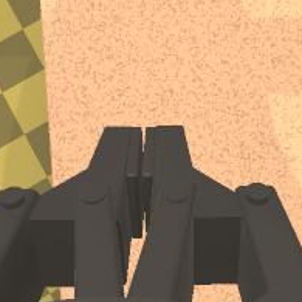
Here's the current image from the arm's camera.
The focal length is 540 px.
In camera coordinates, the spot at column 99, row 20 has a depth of 0.27 metres.
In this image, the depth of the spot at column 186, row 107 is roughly 0.26 metres.
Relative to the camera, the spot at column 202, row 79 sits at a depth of 0.26 metres.
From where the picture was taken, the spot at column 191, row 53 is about 0.26 metres away.
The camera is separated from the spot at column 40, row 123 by 0.35 metres.
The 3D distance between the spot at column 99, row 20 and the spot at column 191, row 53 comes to 0.05 metres.
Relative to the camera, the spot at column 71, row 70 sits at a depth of 0.27 metres.
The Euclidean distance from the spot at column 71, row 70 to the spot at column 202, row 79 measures 0.06 metres.
